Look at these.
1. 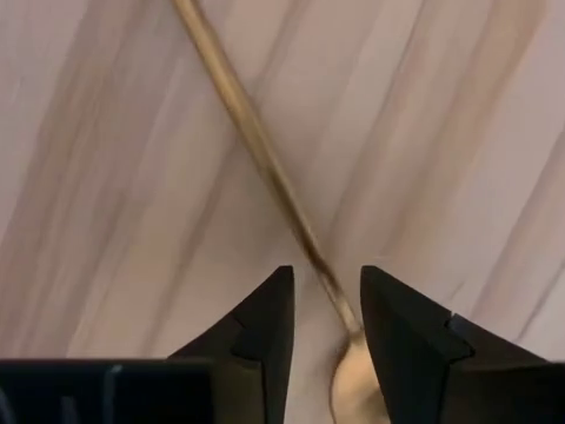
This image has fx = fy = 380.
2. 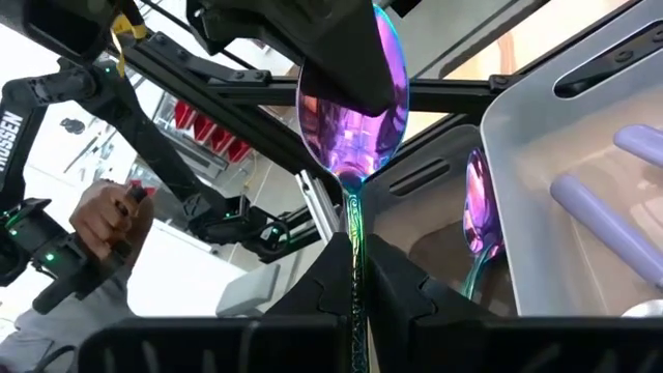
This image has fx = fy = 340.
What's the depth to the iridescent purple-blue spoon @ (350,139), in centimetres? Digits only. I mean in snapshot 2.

12.4

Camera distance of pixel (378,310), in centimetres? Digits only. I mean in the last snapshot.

8.6

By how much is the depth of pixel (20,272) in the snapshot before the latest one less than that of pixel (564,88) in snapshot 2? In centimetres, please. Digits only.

8.6

